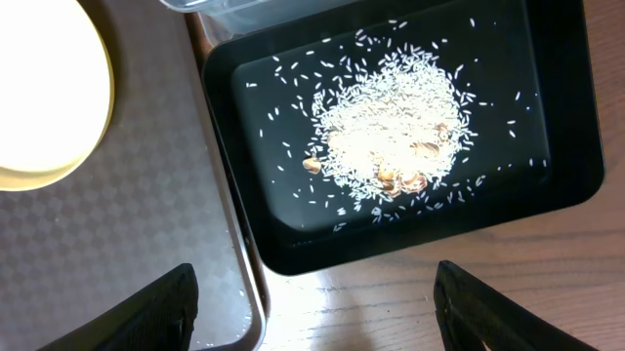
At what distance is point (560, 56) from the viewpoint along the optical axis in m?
0.242

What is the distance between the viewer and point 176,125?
27.6 centimetres

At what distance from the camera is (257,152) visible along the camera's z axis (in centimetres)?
27.9

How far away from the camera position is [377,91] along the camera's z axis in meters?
0.266

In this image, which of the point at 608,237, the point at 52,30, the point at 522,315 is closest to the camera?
the point at 522,315

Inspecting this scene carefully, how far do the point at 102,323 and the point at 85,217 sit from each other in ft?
0.945

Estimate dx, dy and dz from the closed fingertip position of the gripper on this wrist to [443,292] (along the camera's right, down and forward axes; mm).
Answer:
(38, -1, -6)

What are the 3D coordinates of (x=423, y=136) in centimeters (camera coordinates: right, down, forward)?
(9.7, -3.2, 27.1)

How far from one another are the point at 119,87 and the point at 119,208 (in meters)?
0.109

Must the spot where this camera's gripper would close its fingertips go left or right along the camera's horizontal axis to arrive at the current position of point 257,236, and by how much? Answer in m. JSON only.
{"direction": "left", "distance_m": 0.043}

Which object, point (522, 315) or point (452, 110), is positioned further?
point (452, 110)

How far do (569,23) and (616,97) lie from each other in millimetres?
91

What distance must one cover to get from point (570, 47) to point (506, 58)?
0.041 metres

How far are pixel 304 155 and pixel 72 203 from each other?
22.0 centimetres

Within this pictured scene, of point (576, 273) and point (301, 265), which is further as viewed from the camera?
point (576, 273)

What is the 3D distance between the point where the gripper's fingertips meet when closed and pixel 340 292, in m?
0.225

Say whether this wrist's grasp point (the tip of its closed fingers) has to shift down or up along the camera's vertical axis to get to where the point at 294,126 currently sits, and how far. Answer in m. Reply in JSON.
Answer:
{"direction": "up", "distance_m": 0.076}

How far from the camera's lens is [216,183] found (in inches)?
11.19

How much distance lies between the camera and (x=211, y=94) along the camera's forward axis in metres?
0.242

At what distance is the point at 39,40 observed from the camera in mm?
264

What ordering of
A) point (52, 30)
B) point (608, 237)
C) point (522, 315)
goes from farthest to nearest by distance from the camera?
point (608, 237)
point (52, 30)
point (522, 315)

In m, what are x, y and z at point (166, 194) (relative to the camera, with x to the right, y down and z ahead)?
(-0.130, 0.019, 0.288)

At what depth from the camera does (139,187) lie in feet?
0.942

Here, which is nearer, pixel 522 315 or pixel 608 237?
pixel 522 315

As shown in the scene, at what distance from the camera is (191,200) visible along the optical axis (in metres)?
0.288

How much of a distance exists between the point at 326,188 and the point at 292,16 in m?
0.146

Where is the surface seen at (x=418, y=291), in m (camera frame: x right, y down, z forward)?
(0.104, 0.112, 0.301)
